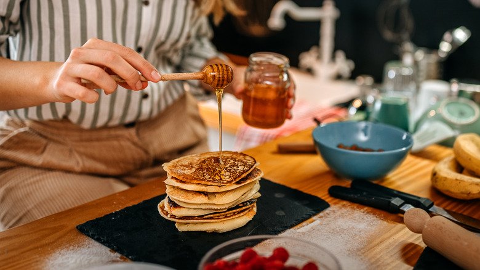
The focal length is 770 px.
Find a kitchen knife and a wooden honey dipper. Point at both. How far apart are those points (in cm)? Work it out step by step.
Kitchen knife: pixel (370, 199), depth ≈ 94.0 cm
Wooden honey dipper: pixel (206, 76), depth ≈ 90.0 cm
Gap in the image plane ≈ 24.8 cm
Depth gap = 94.0 − 90.0 = 4.0 cm
Distance = √(gap in the image plane² + depth gap²) = √(24.8² + 4.0²) = 25.1 cm
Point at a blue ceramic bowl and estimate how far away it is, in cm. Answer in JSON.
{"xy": [362, 139], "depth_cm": 109.5}
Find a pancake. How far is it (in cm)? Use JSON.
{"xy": [214, 188], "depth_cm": 86.0}
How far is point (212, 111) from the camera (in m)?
1.637
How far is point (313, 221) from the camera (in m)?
0.906
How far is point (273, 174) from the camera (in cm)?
104.2
